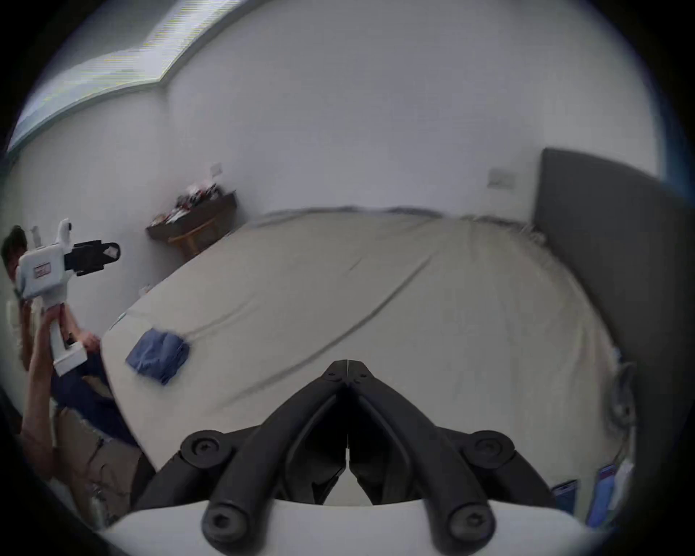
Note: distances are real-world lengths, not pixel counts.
Between the spot at pixel x=252, y=242 and the spot at pixel x=223, y=182, the distance is 88.9 cm.
The spot at pixel x=323, y=300 appears at a camera distance of 62.3 cm.
Ranking the spot at pixel x=422, y=105 and the spot at pixel x=223, y=182 by depth, the farther comes out as the spot at pixel x=223, y=182.
